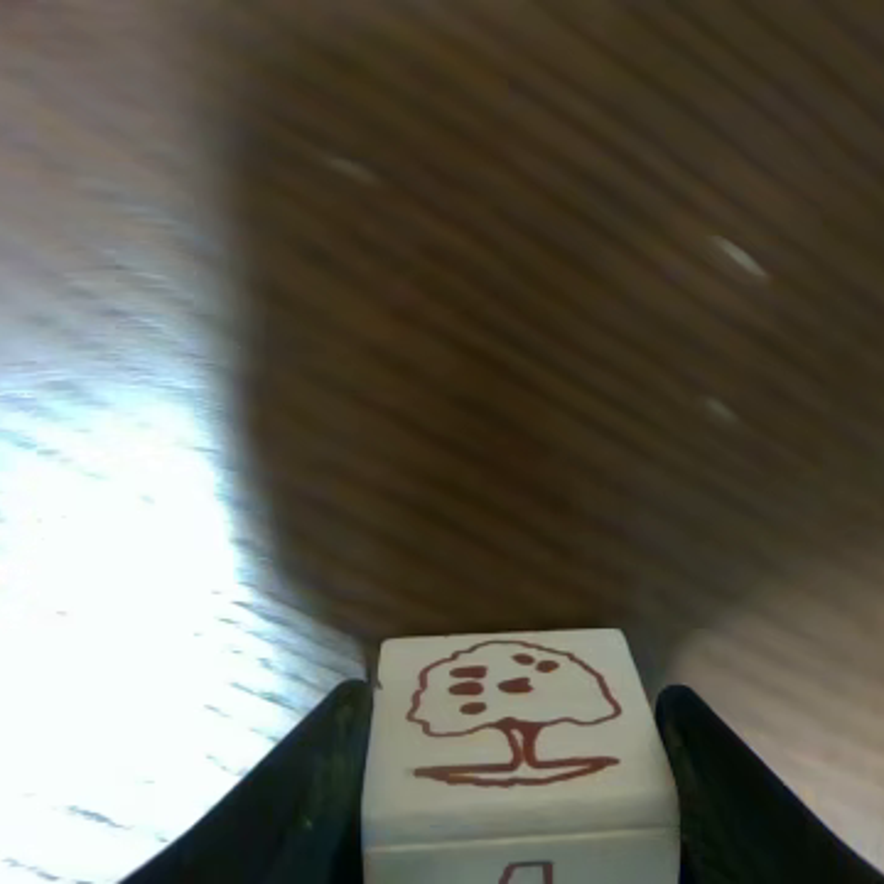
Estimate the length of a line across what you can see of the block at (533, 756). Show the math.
Real size ≈ 2.9 cm
Edge pixels: (369, 756), (664, 756)
Size in pixels = 664 - 369 = 295 px
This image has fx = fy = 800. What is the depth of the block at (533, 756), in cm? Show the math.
Distance = focal length · real size / size in pixels = 800 · 2.9 / 295 = 7.9 cm
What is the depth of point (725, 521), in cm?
10.0
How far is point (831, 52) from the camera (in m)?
0.082
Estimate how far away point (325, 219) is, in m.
0.081
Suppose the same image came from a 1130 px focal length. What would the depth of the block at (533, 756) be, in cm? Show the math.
Distance = focal length · real size / size in pixels = 1130 · 2.9 / 295 = 11.1 cm
